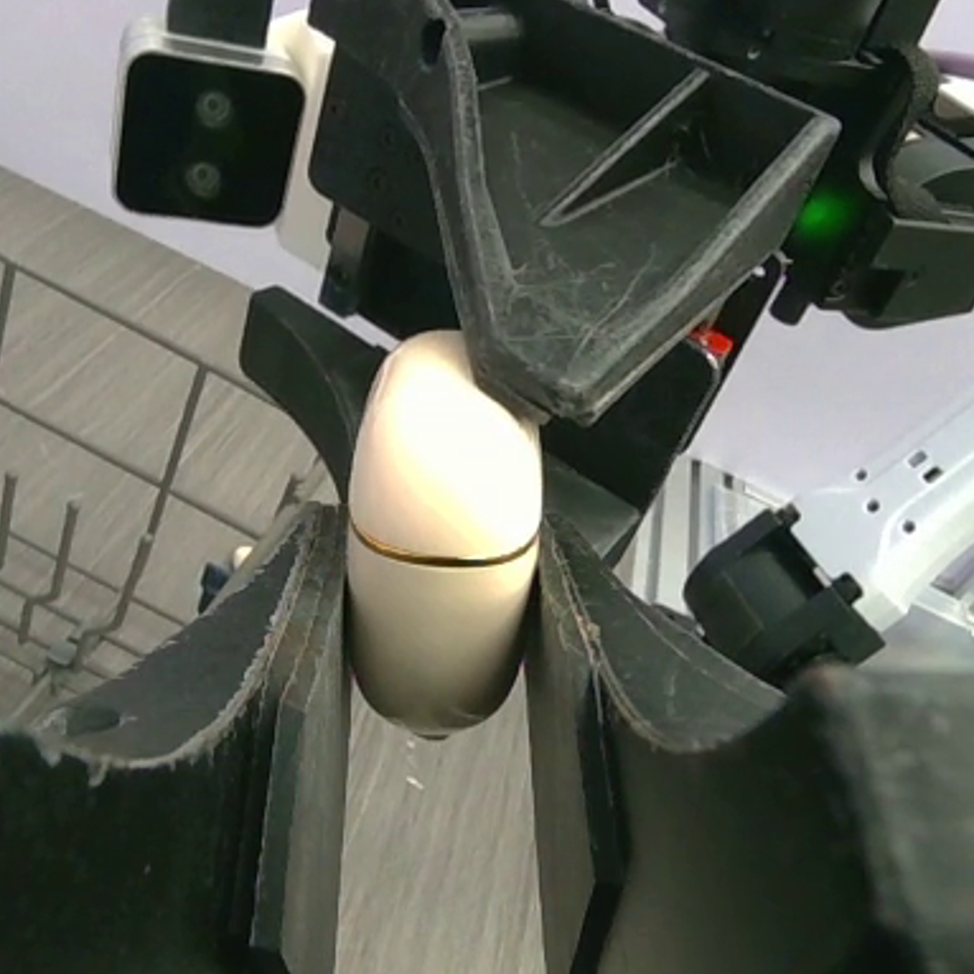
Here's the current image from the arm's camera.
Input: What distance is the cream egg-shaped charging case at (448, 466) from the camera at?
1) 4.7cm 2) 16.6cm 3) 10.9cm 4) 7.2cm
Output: 3) 10.9cm
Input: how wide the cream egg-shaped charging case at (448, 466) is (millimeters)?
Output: 21mm
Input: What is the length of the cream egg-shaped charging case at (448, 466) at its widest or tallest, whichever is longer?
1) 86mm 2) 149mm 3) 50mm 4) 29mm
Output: 3) 50mm
